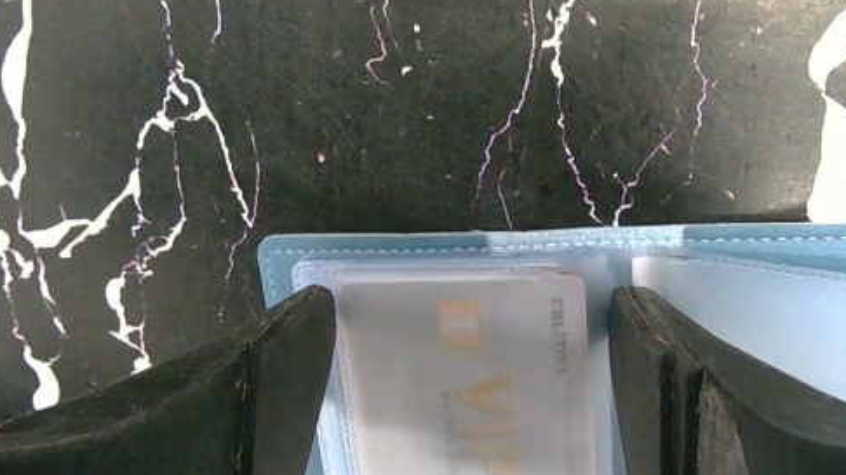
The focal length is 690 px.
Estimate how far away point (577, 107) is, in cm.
14.4
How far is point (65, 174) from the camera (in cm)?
17.4
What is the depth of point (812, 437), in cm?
6.3
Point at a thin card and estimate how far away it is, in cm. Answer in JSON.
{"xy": [465, 371], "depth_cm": 15.2}
